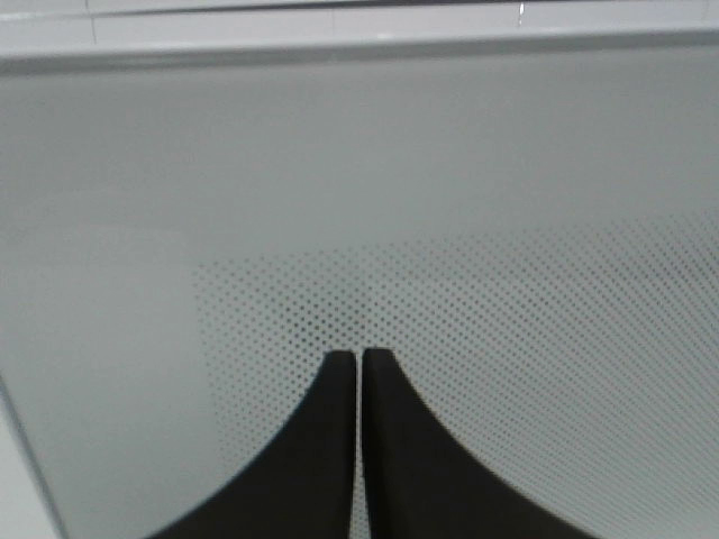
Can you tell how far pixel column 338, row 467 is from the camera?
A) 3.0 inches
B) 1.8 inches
A
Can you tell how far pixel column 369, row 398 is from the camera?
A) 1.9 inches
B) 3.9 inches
B
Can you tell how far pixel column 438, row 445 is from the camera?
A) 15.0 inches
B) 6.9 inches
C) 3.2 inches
C
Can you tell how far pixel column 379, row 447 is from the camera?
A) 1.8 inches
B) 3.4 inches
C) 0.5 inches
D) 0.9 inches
B
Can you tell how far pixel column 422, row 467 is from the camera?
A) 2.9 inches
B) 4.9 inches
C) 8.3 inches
A
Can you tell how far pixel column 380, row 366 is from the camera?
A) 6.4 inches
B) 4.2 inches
B
